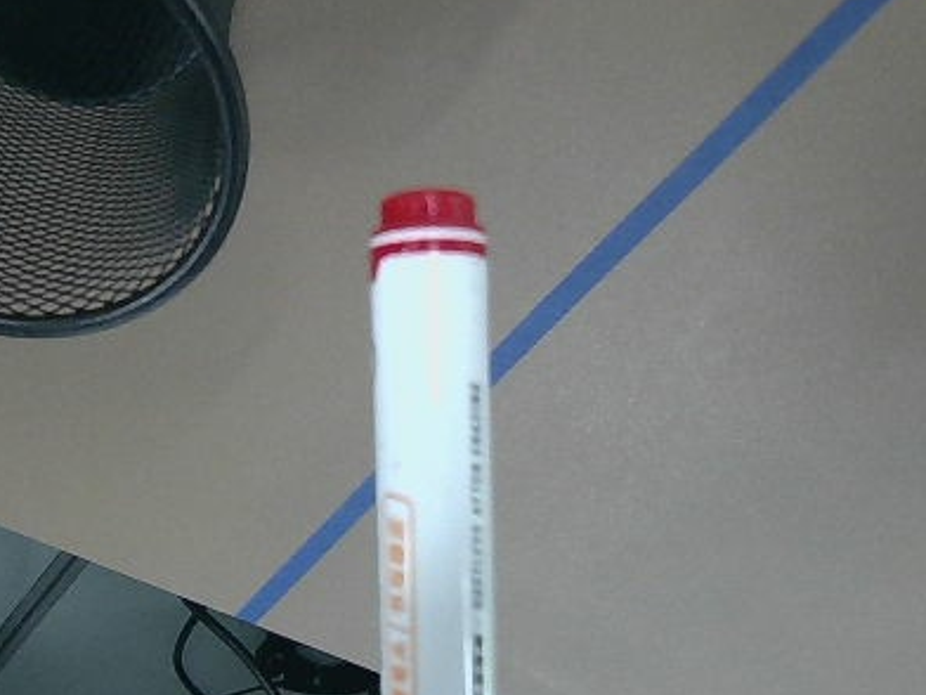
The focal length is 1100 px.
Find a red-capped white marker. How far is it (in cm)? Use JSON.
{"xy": [428, 289], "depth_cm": 12.7}
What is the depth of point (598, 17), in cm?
29.3
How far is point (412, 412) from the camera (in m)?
0.128
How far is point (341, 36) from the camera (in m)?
0.293
